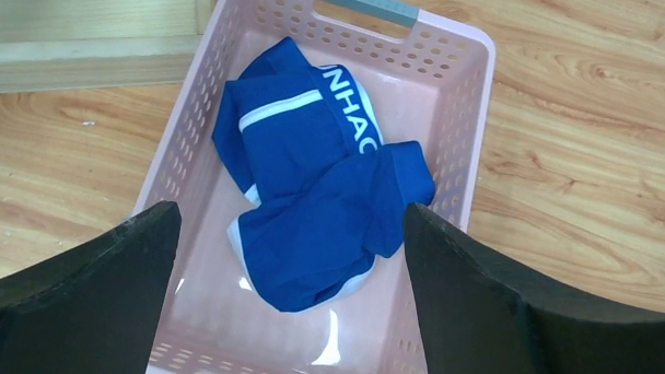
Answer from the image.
Input: Does the end effector need a leftward or rightward shift to align with the blue underwear?
Output: right
Input: How far in the gripper's pointing direction does the pink basket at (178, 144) lie beyond the fingertips?
Output: 134 mm
Input: Depth to the blue underwear, please.
Output: 347 mm
